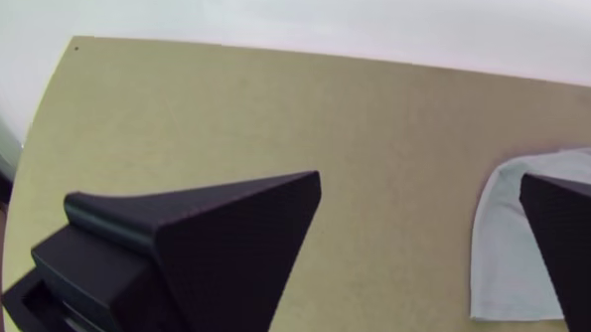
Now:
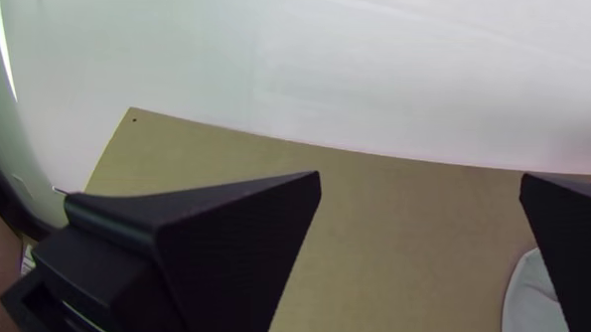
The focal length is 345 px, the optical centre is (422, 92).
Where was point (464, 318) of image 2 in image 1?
[428, 242]
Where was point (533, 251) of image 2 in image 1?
[508, 166]
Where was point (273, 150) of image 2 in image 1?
[217, 57]
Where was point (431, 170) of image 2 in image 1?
[392, 70]
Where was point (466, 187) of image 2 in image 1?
[432, 89]
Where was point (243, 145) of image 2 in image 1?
[186, 56]
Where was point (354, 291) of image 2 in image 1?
hidden
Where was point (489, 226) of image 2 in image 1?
[457, 133]
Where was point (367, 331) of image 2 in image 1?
[315, 259]
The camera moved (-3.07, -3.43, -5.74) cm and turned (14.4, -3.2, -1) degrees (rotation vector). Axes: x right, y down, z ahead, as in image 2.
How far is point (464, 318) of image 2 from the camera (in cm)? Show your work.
Match in image 1: (428, 242)
Lens distortion: too large to triangulate
Estimated depth ≈ 35.6 cm
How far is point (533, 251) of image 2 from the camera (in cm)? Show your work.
Match in image 1: (508, 166)
Lens distortion: too large to triangulate
Estimated depth ≈ 46.7 cm
